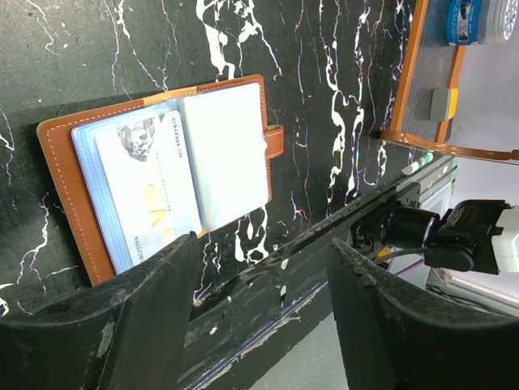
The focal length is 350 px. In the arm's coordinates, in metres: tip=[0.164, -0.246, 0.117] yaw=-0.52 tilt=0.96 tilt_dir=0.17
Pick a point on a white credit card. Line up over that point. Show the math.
White credit card: pixel (143, 154)
Spot straight below the gripper: (151, 196)
Gap right in the picture: about -0.002 m
Gap up in the picture: about 0.025 m
Picture right, in the arm's axes = (cos(yaw), sin(yaw)) = (cos(-0.52), sin(-0.52)) = (0.868, -0.497)
Picture up, in the arm's axes = (-sin(yaw), cos(yaw)) = (0.497, 0.868)
Move = gap right * picture right + gap up * picture up = -0.002 * (0.868, -0.497) + 0.025 * (0.497, 0.868) = (0.011, 0.023) m
Target = tip + move = (0.164, -0.246) + (0.011, 0.023) = (0.175, -0.223) m
Distance to move = sqrt(0.011^2 + 0.023^2) = 0.025 m
Lined up before the move (within 0.02 m)? 0.025 >= 0.02, so no
